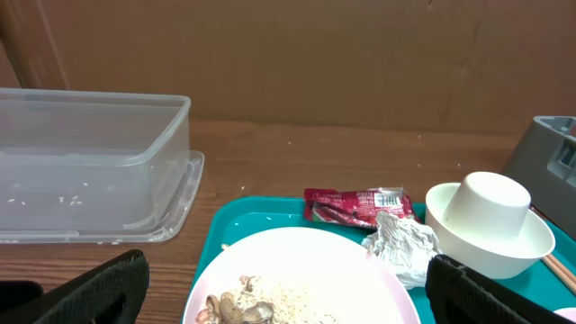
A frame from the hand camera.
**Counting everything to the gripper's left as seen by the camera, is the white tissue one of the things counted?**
no

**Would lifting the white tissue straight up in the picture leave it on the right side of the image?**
yes

